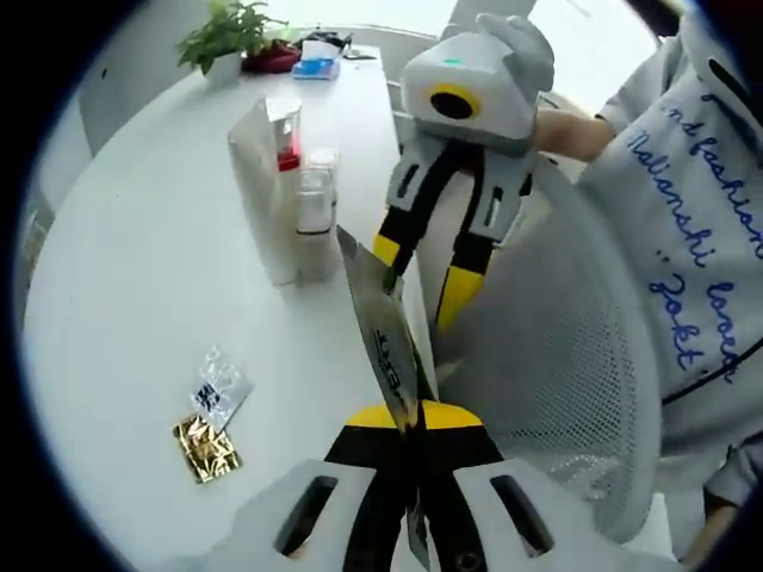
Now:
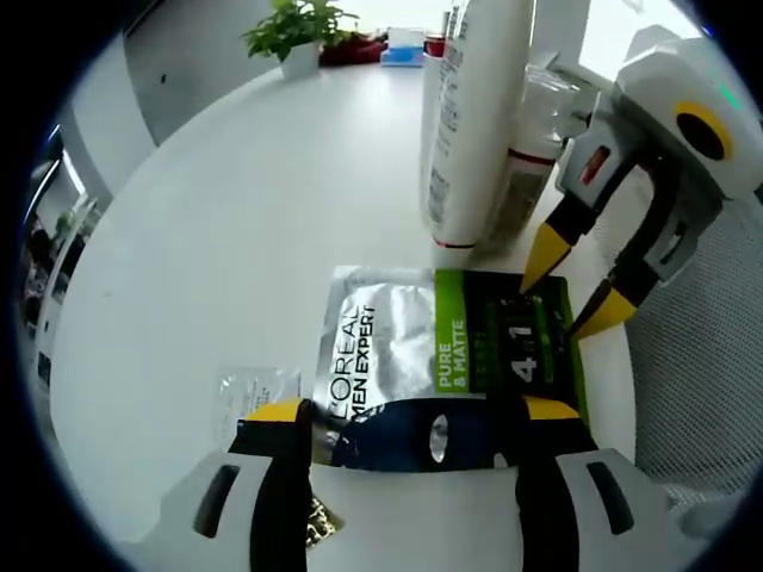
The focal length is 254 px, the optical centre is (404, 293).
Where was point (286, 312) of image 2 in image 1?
[198, 328]
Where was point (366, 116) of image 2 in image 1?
hidden
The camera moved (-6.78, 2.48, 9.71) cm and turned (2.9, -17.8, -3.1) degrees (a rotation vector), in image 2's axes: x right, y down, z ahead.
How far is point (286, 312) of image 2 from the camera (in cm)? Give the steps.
Match in image 1: (198, 328)
Lens distortion: too large to triangulate
Estimated depth ≈ 14.7 cm
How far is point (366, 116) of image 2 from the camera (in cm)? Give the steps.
Match in image 1: hidden, so can't triangulate
Estimated depth ≈ 29.0 cm
